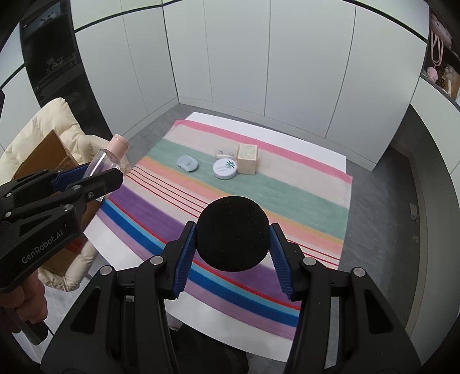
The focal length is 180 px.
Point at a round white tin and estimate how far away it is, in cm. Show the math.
Position in the image: (225, 169)
Opposite edges: (212, 169), (237, 169)
Size in pixels = 237 − 212 = 25 px
True size ≈ 5.7 cm
Distance from the camera = focal length × true size / size in pixels = 180 × 5.7 / 25 = 41.0 cm
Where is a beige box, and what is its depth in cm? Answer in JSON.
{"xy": [247, 158], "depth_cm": 37.8}
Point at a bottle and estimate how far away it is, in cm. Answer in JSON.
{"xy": [108, 156], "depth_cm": 12.6}
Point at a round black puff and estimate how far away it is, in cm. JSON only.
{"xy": [232, 233], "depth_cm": 11.0}
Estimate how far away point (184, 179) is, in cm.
41.2
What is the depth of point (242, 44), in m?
0.876
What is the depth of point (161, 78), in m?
1.258
